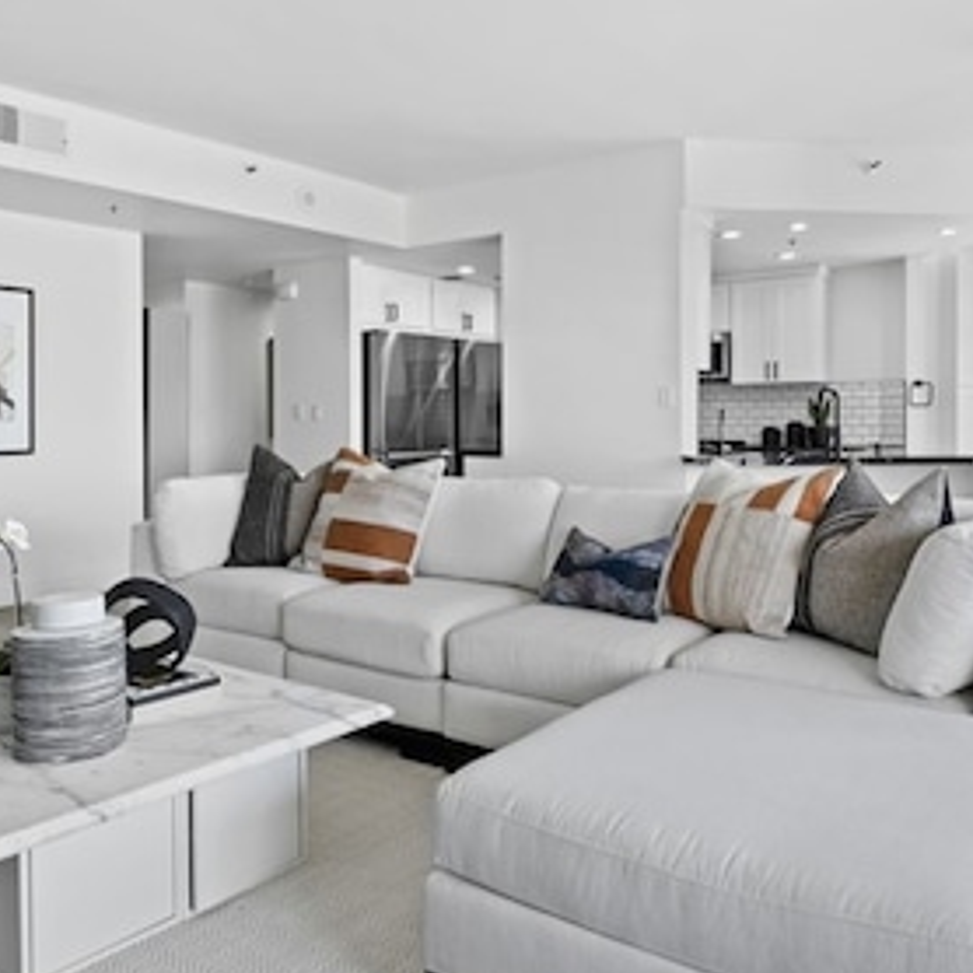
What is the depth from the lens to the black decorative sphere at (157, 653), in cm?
226.6
